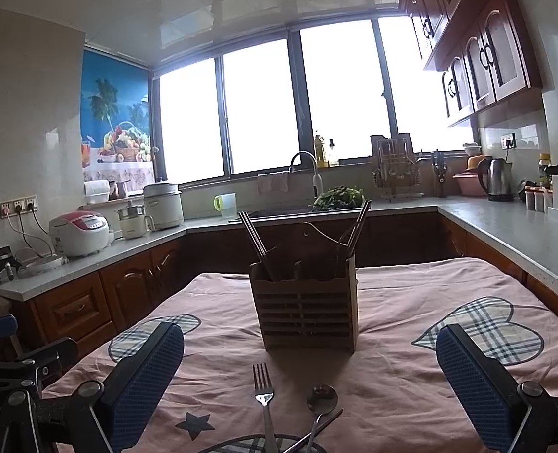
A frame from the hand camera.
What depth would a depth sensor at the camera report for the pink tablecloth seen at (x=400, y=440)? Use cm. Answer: I'd estimate 21.9cm.
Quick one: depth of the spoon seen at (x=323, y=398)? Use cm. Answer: Its depth is about 29.4cm.
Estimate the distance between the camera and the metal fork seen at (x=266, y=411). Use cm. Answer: The metal fork seen at (x=266, y=411) sits about 30.5cm away.
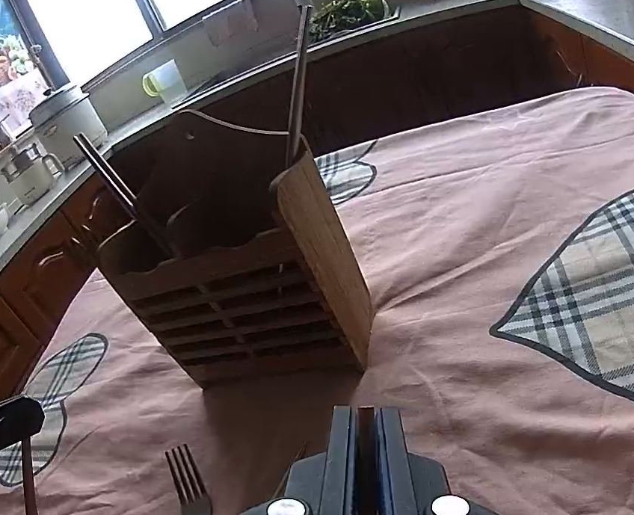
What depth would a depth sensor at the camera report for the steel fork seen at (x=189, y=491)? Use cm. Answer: I'd estimate 26.7cm.
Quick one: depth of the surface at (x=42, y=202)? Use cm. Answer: Its depth is about 133.2cm.
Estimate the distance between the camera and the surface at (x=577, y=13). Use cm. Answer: The surface at (x=577, y=13) sits about 66.7cm away.
